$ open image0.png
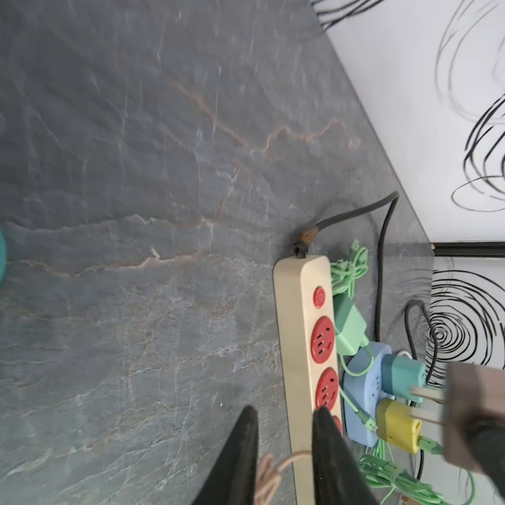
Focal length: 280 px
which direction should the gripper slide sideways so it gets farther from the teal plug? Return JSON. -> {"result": "left"}
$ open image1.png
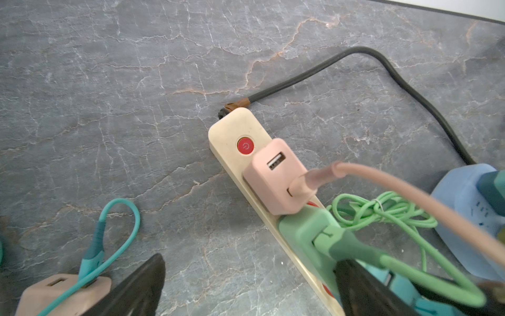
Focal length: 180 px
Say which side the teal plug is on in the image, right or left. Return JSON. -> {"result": "left"}
